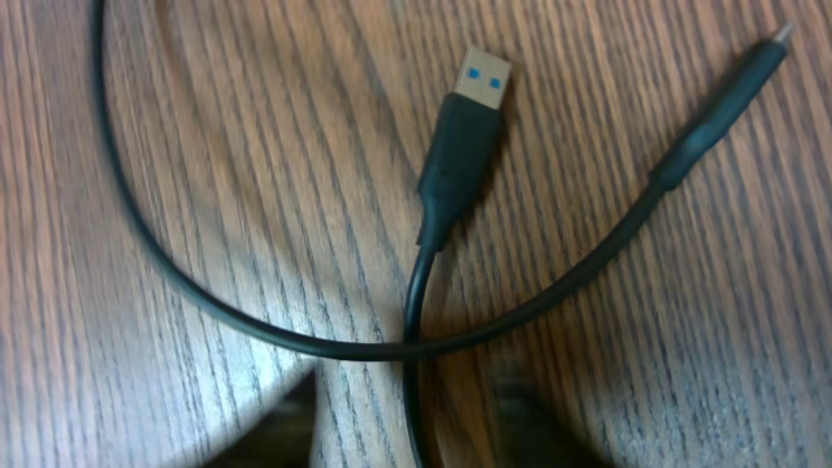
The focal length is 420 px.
Teleop here, how wide is the USB plug at <469, 122> so I can set the jaws?
Answer:
1.5 cm
how long is the USB plug at <469, 122> actually, not in the image
A. 5.1 cm
B. 8.0 cm
Answer:
A
Depth reading at the USB plug at <469, 122>?
A. 10.3 cm
B. 5.5 cm
Answer:
A
